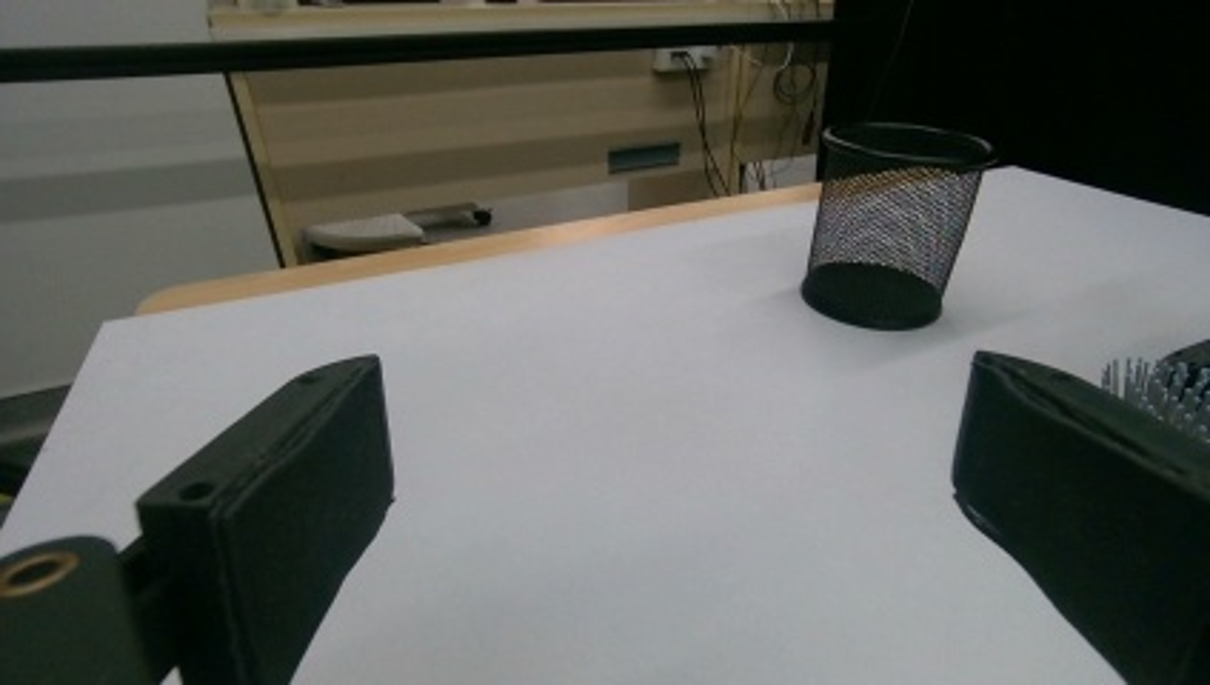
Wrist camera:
**Need depth of the cup near 900,166 from the camera. Report lengths in m.**
0.314 metres

**I'd like the real length of the cup near 900,166, please. Report lengths in m.**
0.123 metres

